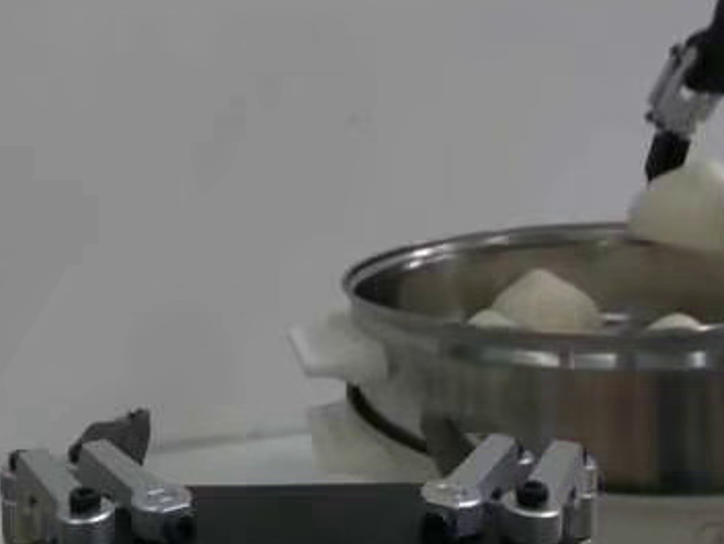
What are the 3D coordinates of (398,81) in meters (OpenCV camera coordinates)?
(0.034, -0.191, 0.688)

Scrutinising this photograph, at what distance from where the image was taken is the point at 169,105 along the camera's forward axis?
2.108 feet

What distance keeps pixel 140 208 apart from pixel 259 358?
20.0 centimetres

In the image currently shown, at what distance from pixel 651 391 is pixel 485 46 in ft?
1.605

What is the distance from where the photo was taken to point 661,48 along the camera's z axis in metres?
0.740

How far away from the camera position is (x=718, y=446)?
30.0cm

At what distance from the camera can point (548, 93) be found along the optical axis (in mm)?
723

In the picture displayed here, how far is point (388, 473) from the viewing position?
380 millimetres

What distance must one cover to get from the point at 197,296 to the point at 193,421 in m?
0.137

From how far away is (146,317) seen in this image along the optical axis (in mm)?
675

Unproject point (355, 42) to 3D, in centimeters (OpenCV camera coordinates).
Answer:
(-0.8, -22.7, 67.1)

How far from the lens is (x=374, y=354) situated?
1.203 ft

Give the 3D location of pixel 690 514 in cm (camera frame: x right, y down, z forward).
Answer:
(13.5, 10.2, 30.9)

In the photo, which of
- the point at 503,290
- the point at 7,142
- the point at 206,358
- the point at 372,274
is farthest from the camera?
the point at 206,358

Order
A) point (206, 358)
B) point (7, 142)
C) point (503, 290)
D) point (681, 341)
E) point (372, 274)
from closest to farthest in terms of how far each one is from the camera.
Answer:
point (681, 341)
point (372, 274)
point (503, 290)
point (7, 142)
point (206, 358)

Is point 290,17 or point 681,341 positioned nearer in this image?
point 681,341

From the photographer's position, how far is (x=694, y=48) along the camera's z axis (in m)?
0.464

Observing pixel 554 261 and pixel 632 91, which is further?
pixel 632 91

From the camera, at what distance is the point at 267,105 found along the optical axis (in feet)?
2.177

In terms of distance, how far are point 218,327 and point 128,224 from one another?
14.1 cm

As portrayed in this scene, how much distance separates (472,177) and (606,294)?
0.219 meters

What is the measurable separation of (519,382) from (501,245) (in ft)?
0.850

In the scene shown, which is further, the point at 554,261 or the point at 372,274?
the point at 554,261
